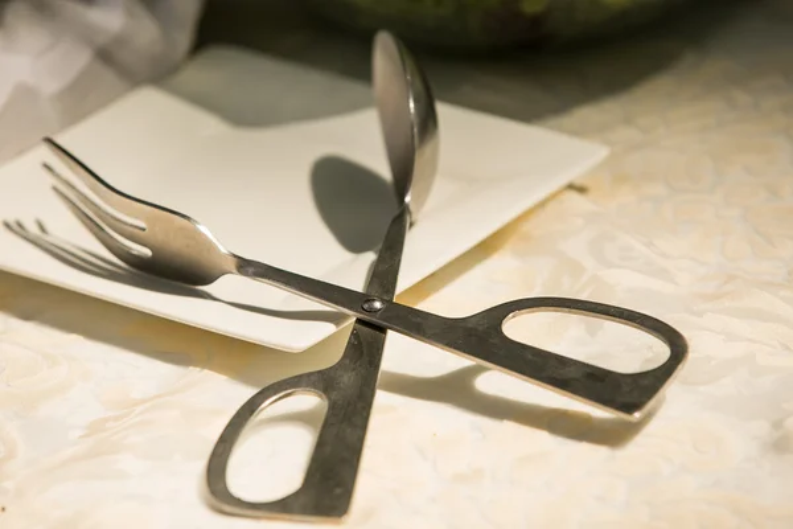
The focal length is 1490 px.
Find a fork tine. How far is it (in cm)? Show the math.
Position in the image: (95, 181)
Edge pixels: (44, 140), (140, 214)
Size in the image = sqrt((140 - 44)^2 + (214 - 140)^2) = 121 px
Real size ≈ 4.4 cm
Distance = focal length * real size / size in the image = 1490 * 4.4 / 121 = 54.2 cm
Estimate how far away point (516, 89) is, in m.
0.693
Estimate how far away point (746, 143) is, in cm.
63.2
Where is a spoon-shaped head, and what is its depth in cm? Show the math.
Position in the image: (406, 121)
Edge pixels: (390, 33), (415, 218)
Size in the image = sqrt((415 - 390)^2 + (218 - 33)^2) = 187 px
Real size ≈ 7.4 cm
Distance = focal length * real size / size in the image = 1490 * 7.4 / 187 = 59.0 cm
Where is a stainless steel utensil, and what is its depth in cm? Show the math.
Position in the image: (373, 304)
Edge pixels: (56, 188), (664, 384)
Size in the image = sqrt((664 - 56)^2 + (384 - 188)^2) = 639 px
Real size ≈ 21.3 cm
Distance = focal length * real size / size in the image = 1490 * 21.3 / 639 = 49.7 cm
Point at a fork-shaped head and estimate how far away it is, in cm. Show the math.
Position in the image: (140, 228)
Edge pixels: (44, 165), (221, 275)
Size in the image = sqrt((221 - 44)^2 + (275 - 165)^2) = 208 px
Real size ≈ 7.4 cm
Distance = focal length * real size / size in the image = 1490 * 7.4 / 208 = 53.0 cm
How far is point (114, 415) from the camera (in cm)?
49.9
